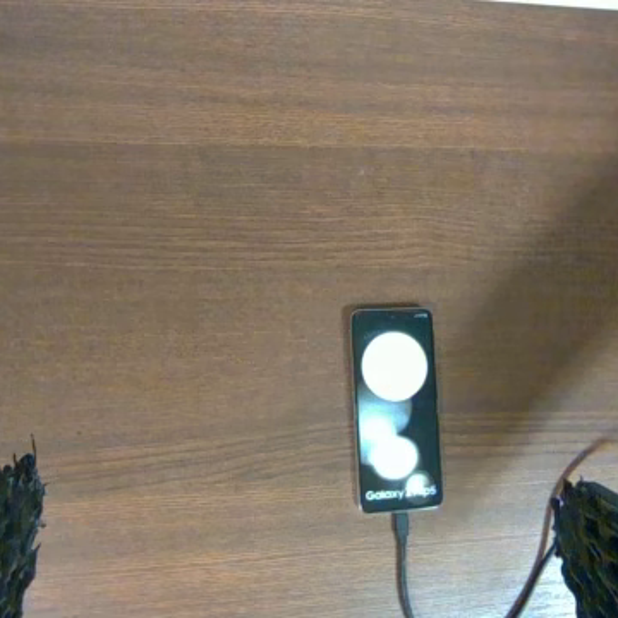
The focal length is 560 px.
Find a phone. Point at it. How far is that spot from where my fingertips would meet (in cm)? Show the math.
Where the fingertips would meet: pixel (304, 507), depth ≈ 9.5 cm
Phone: pixel (399, 454), depth ≈ 45.6 cm
Ahead = object depth - fingertip depth = 45.6 - 9.5 = 36.1 cm
Right of the fingertips ≈ 7.4 cm
Down from the fingertips ≈ 8.4 cm
Total distance = sqrt(ahead^2 + right^2 + down^2) = sqrt(36.1^2 + 7.4^2 + 8.4^2) = 37.8 cm
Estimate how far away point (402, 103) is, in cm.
49.5
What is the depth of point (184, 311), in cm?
44.6
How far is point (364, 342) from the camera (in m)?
0.461
